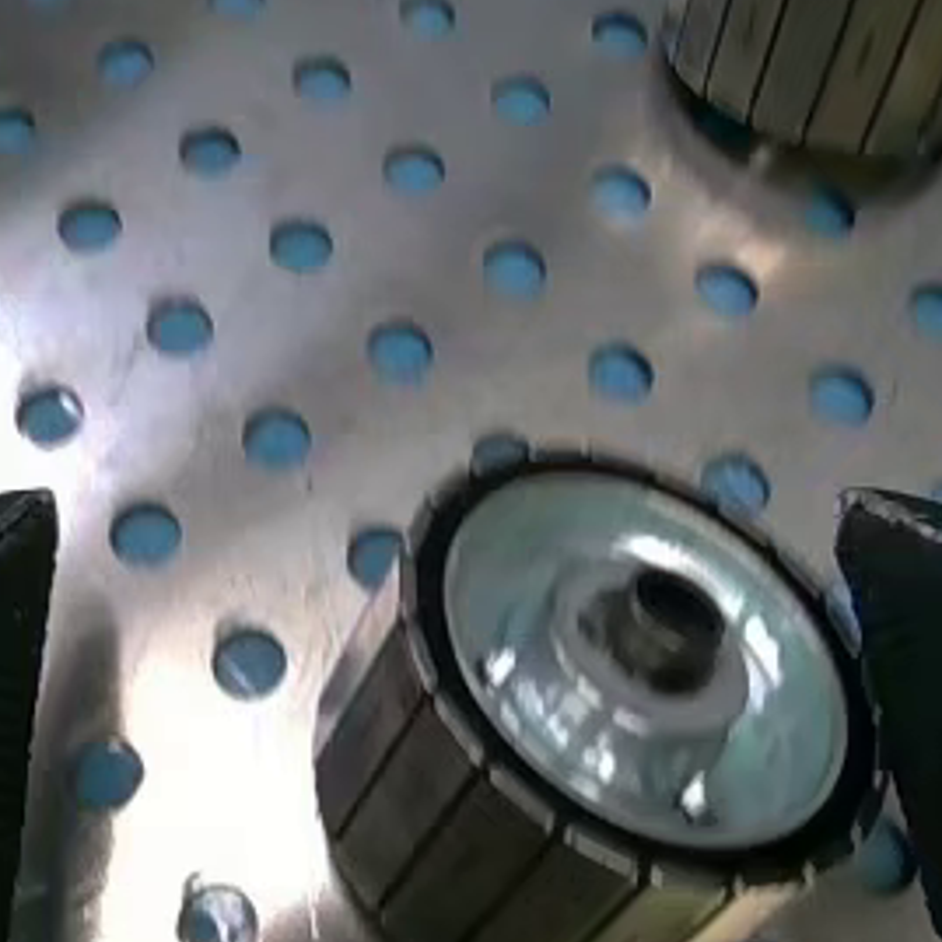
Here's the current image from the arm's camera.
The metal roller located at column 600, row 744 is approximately 1.6 inches in width.
